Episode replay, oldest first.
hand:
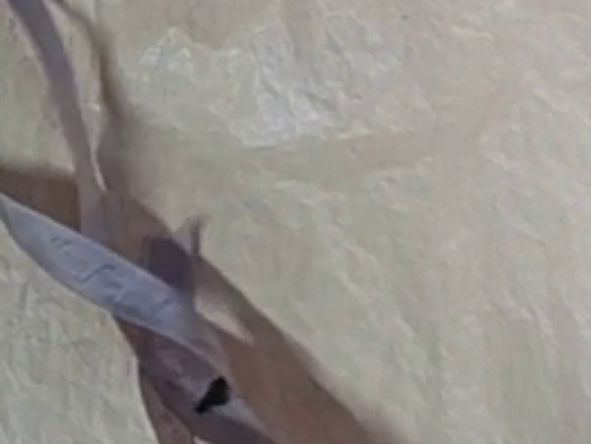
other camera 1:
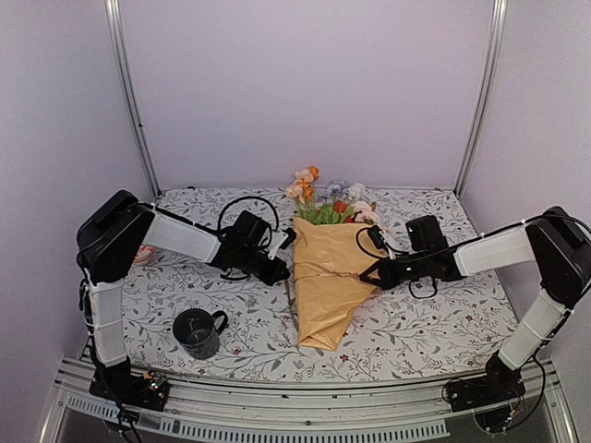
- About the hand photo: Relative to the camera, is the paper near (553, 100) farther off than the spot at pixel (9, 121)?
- no
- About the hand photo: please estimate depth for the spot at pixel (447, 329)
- 140 mm
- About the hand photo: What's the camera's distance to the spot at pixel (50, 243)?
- 169 mm
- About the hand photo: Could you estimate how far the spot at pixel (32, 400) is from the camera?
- 165 mm
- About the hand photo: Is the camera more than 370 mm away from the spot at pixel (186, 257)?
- no
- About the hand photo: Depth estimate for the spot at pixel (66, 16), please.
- 188 mm
